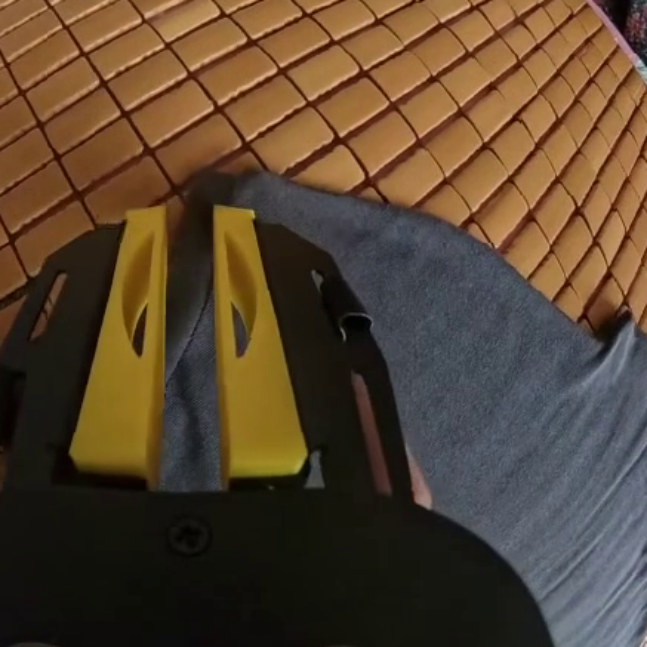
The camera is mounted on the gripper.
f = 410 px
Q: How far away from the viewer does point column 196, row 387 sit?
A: Roughly 16.6cm.
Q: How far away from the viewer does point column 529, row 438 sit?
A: Roughly 21.7cm.
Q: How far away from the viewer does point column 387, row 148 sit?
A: Roughly 19.8cm.
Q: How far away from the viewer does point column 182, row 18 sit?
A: Roughly 16.8cm.
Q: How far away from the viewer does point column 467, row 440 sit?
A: Roughly 20.4cm.
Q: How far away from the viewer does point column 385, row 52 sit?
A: Roughly 20.2cm.
